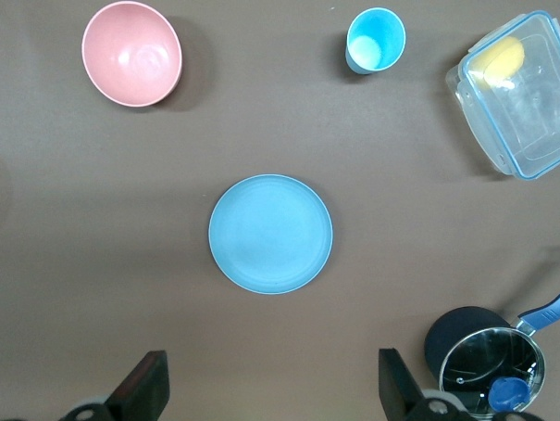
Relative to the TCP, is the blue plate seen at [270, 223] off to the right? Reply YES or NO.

NO.

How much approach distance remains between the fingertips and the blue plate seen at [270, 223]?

The blue plate seen at [270, 223] is 43.5 centimeters ahead.

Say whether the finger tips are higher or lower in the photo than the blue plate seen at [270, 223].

In the photo, the finger tips appear lower than the blue plate seen at [270, 223].

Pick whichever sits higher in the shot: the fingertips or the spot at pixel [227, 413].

In the shot, the fingertips appear higher than the spot at pixel [227, 413].

